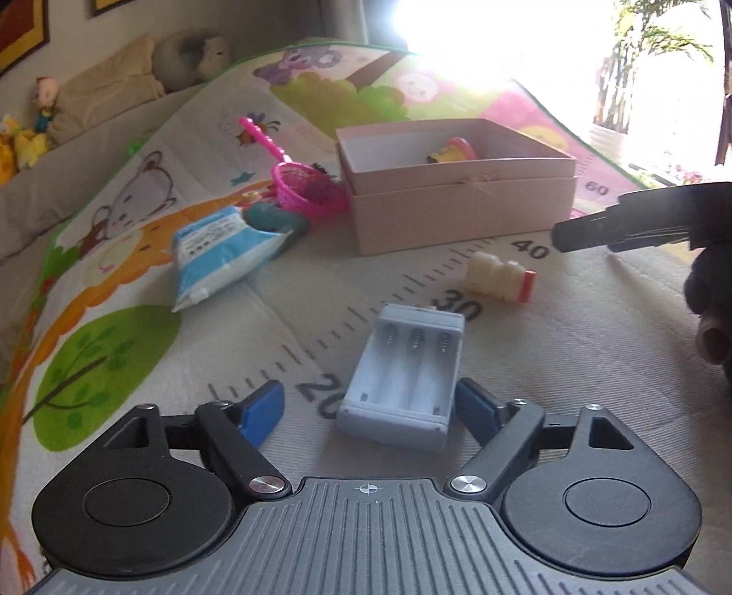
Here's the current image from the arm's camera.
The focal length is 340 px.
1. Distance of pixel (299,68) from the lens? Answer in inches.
20.8 in
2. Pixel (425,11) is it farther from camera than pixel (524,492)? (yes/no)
yes
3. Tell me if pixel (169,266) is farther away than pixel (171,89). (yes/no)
no
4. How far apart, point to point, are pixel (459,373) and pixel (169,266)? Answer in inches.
11.0 in
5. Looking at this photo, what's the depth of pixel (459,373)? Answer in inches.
6.8 in
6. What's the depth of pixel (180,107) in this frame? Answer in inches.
23.0 in
